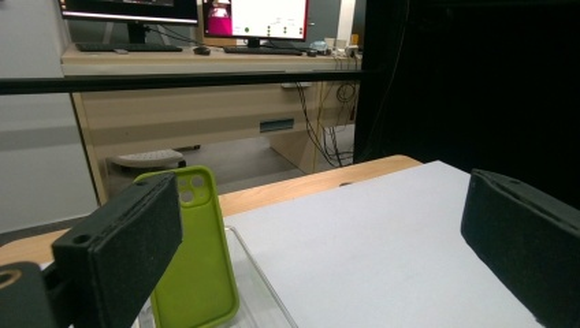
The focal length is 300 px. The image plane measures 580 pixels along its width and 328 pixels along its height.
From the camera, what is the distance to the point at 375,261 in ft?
1.247

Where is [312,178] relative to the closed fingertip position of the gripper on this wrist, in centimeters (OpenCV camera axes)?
(3.6, 2.4, 51.1)

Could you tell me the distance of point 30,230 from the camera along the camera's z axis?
1228 mm

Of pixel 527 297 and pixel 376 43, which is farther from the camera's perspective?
pixel 376 43

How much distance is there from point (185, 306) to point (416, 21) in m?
1.539

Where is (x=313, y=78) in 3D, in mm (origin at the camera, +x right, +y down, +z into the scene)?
(100, -372, 1297)

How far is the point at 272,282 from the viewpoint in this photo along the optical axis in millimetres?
341

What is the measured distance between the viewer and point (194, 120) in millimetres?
1444

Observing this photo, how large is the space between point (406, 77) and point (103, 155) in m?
1.475

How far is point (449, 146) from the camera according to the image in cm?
135.3

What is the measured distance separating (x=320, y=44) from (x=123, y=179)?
59.26 inches

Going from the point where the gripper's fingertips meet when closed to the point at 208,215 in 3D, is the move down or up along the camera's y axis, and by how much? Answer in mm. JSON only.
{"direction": "down", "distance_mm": 44}

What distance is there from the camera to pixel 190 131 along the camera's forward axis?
1.459 metres

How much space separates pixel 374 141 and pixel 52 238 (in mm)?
1475

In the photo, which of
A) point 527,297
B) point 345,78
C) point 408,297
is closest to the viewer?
point 527,297

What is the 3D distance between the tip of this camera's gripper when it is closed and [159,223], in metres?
0.058

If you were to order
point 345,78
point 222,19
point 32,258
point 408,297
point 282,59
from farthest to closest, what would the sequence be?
point 222,19 > point 282,59 > point 345,78 > point 32,258 > point 408,297

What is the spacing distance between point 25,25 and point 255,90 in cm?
89.5

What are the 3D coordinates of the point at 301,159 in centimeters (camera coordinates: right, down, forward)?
(7.1, -3.0, 200.2)

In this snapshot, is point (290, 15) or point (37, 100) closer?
point (37, 100)

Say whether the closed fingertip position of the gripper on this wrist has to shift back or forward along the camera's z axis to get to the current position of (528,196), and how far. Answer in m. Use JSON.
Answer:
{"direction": "back", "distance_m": 0.042}

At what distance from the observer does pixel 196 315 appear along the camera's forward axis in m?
0.277

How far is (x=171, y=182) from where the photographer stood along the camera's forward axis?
0.274 ft

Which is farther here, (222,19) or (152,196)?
(222,19)

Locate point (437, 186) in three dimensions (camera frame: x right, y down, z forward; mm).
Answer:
(284, 45, 575)

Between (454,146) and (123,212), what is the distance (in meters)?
1.478

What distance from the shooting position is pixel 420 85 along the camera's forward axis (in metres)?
1.458
